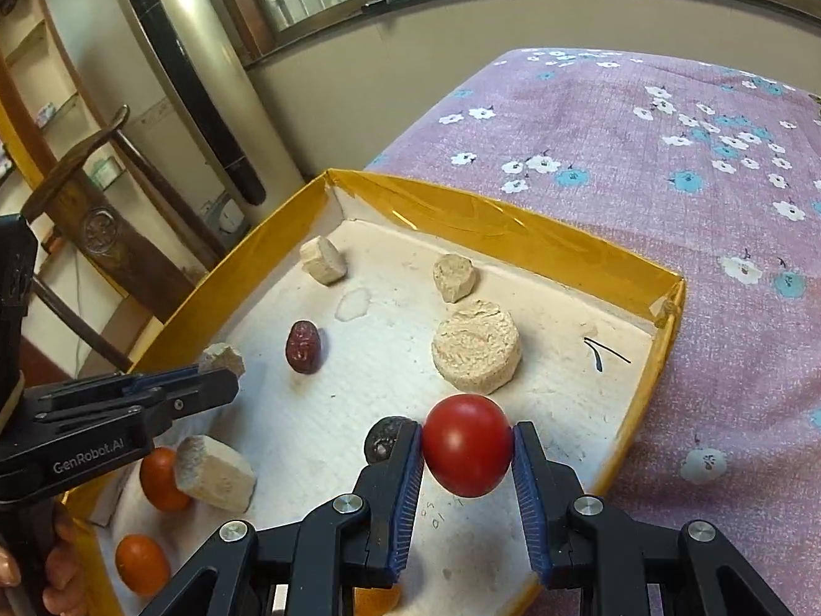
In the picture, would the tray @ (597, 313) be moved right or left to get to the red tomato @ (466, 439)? Left
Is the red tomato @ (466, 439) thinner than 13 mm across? No
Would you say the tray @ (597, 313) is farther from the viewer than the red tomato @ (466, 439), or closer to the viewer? Farther
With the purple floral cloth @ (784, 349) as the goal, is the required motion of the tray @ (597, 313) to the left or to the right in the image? Right
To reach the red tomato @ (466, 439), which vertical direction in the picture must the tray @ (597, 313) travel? Down
